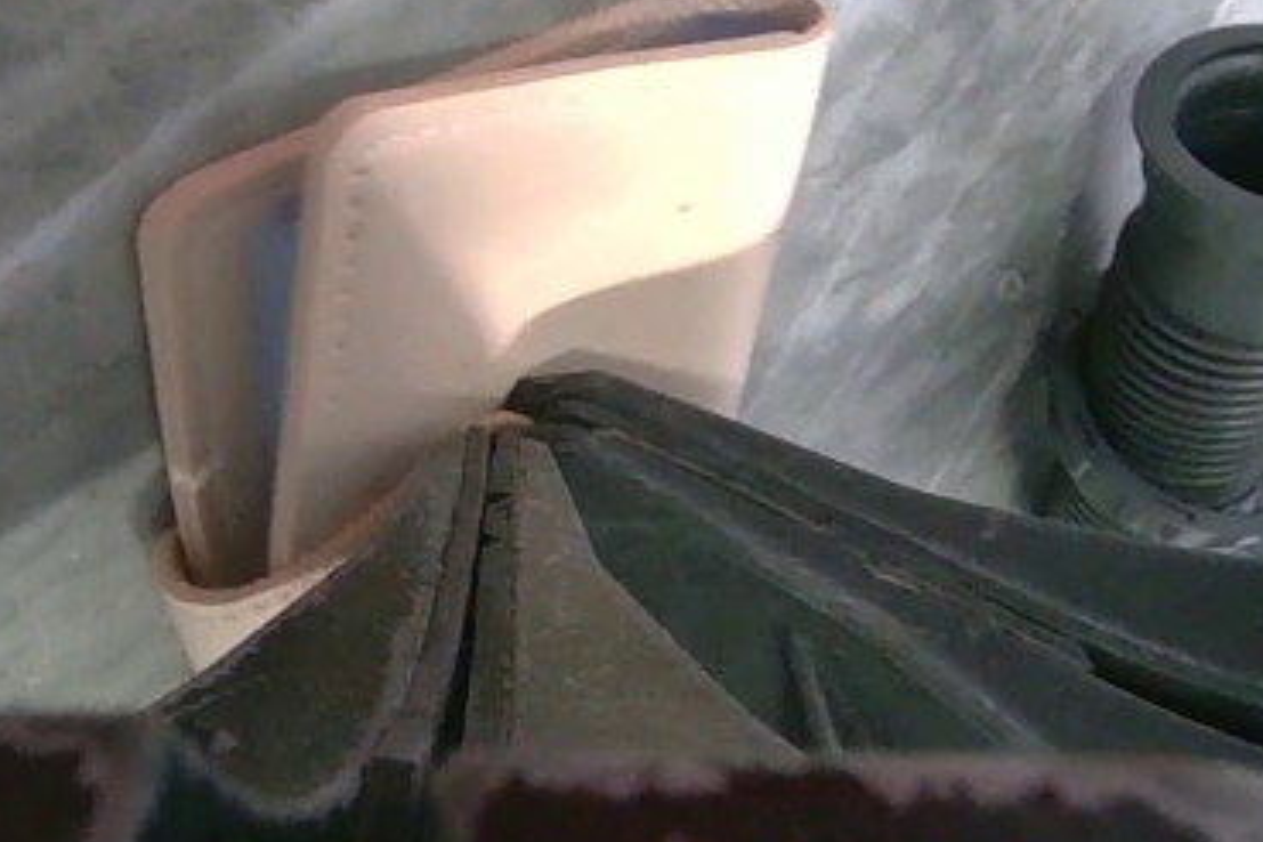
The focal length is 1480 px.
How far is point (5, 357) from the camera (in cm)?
12.7
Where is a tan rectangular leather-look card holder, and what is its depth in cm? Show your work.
Location: (515, 220)
Edges: (162, 435), (810, 124)
Size in the image = sqrt((810 - 162)**2 + (435 - 124)**2) = 719 px
Physical size ~ 8.0 cm
Depth = focal length * physical size / size in the image = 1480 * 8.0 / 719 = 16.5 cm
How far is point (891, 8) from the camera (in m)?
0.21
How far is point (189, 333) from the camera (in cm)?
13.9
